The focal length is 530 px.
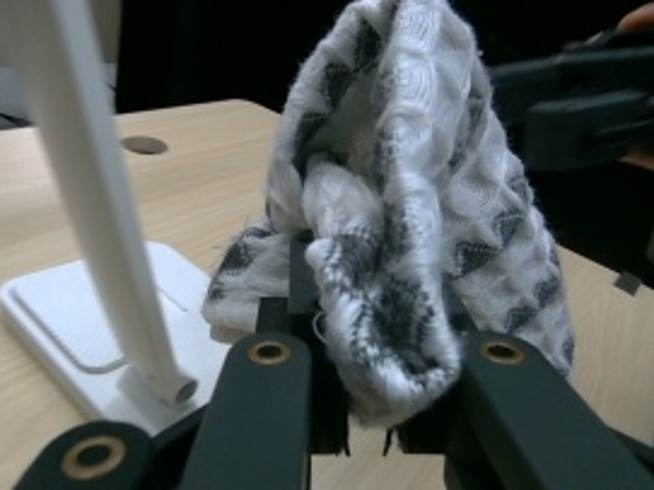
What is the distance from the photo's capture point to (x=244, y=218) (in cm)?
47.7

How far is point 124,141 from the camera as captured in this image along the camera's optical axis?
55.5cm

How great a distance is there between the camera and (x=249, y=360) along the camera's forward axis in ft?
0.232

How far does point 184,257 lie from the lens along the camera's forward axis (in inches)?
15.85

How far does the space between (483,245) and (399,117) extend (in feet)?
0.097

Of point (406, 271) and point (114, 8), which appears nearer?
point (406, 271)

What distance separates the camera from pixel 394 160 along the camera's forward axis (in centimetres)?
8.1

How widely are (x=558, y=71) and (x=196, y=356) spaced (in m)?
0.234

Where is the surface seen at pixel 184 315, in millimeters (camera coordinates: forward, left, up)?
(325, 89, -43)

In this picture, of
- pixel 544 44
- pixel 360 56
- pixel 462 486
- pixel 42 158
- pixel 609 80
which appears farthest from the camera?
pixel 544 44

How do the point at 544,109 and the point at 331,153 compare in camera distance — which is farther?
the point at 544,109

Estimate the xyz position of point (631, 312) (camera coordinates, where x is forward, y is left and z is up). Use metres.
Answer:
(0.515, -0.294, -0.065)

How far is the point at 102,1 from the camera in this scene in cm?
165.9

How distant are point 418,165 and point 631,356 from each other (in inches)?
17.70

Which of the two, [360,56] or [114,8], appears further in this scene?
[114,8]

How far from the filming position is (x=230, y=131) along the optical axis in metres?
0.656

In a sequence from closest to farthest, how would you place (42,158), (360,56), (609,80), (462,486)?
1. (462,486)
2. (360,56)
3. (609,80)
4. (42,158)

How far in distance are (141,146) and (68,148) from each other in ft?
1.420

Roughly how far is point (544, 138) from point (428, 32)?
116 millimetres

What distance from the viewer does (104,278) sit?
0.198 m

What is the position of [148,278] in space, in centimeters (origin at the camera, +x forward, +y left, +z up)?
(18.3, 6.3, -1.2)

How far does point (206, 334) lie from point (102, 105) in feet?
0.656

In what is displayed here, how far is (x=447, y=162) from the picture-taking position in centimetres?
8.9
